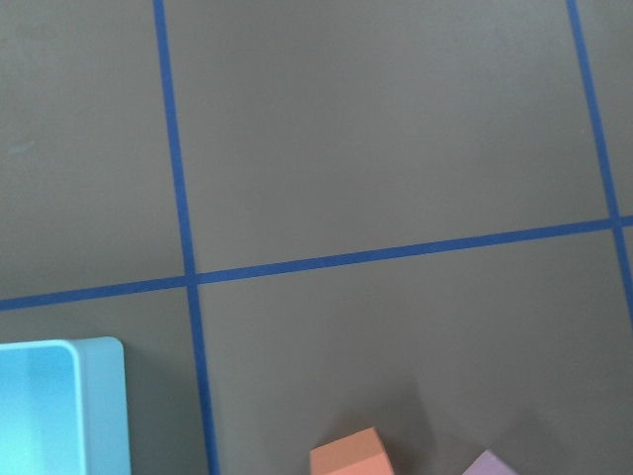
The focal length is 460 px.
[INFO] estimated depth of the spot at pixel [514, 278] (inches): 16.7
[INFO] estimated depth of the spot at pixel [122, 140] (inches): 16.6
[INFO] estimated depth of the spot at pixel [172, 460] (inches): 15.8
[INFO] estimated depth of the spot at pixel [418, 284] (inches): 16.5
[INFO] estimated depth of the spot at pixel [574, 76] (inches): 17.4
